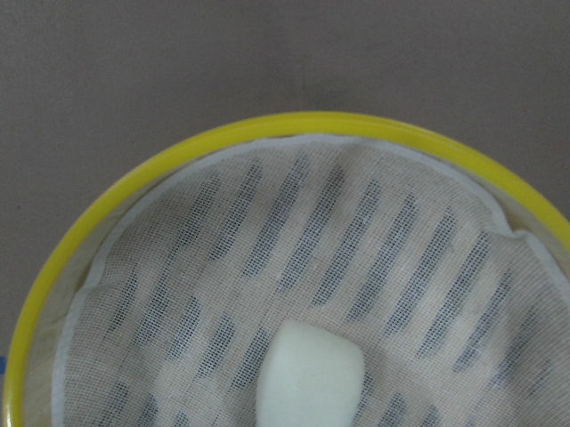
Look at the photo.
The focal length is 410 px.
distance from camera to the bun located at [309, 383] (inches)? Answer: Close to 6.0 inches.
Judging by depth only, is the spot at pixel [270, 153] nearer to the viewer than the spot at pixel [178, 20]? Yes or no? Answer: yes
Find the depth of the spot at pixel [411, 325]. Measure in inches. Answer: Its depth is about 6.5 inches.
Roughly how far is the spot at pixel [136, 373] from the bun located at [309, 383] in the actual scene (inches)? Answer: 2.9 inches
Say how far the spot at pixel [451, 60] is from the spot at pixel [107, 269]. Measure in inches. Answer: ~6.5 inches
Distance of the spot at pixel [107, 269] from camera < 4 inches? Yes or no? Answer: no
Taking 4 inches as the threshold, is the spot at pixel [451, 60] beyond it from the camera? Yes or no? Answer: yes
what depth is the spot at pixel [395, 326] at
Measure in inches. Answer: Close to 6.5 inches.
